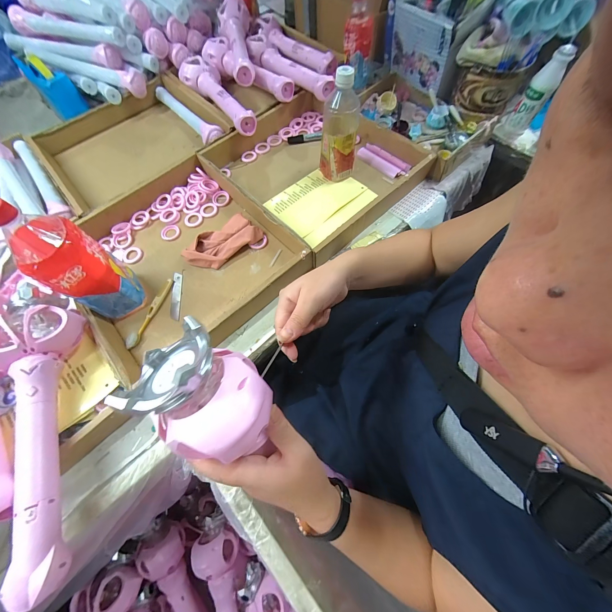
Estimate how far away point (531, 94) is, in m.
0.52
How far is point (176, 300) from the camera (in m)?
0.47
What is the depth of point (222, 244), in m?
0.49
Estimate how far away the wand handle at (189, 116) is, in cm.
65.0
